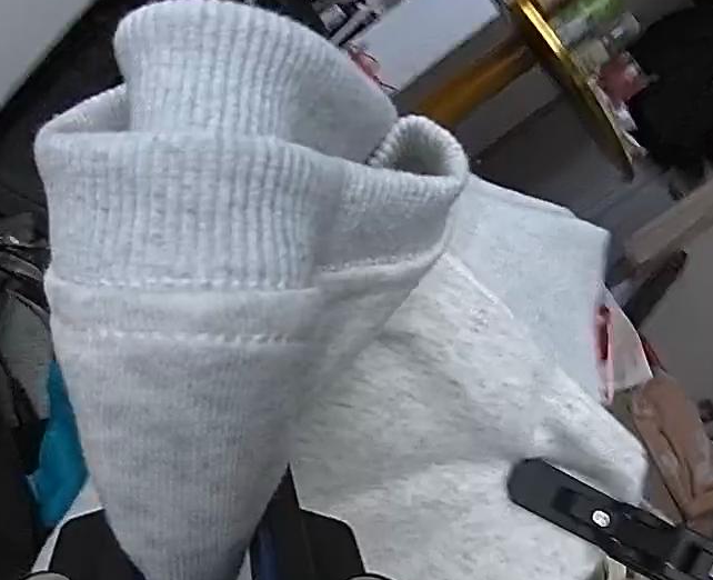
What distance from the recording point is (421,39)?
2.247 metres

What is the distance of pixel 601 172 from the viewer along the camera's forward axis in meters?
2.894

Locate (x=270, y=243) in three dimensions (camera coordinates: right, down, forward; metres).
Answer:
(-0.009, -0.005, 0.070)

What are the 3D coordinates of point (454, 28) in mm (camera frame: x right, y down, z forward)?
(361, -873, 2200)

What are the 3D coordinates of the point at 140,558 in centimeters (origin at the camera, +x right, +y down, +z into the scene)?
(-2.8, 3.6, 8.3)

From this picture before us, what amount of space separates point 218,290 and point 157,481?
2.6 centimetres

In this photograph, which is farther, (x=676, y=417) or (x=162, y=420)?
(x=676, y=417)

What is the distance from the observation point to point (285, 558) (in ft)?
0.291

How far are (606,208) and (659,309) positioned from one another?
49.5 cm

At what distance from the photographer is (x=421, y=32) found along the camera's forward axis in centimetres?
224.9

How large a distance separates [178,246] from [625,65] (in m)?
1.217

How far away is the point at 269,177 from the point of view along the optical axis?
0.222 feet

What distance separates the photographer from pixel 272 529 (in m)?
0.095

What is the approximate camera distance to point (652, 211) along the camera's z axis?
2806 millimetres

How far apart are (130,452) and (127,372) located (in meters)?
0.012

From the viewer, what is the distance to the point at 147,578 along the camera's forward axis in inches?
3.31

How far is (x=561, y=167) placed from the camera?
296.7 centimetres

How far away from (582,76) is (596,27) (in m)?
0.176

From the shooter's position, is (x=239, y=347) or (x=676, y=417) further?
(x=676, y=417)

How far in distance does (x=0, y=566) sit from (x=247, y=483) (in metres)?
0.542
